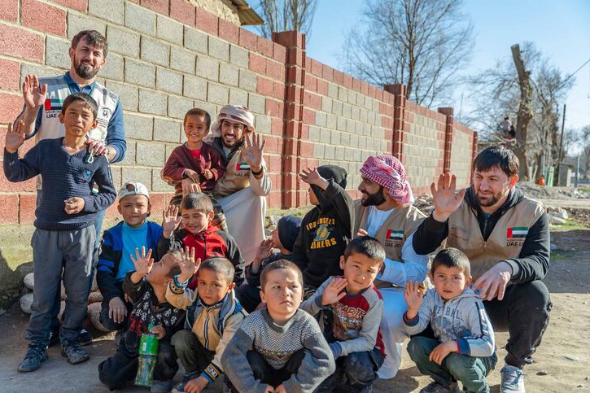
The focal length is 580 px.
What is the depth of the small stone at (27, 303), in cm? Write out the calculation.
Endpoints: (30, 292), (26, 314)
True span ≈ 17.0 cm
Apparent span = √((30 - 26)² + (314 - 292)²) = 22 px
Distance = focal length · true span / apparent span = 580 · 17.0 / 22 = 448.2 cm
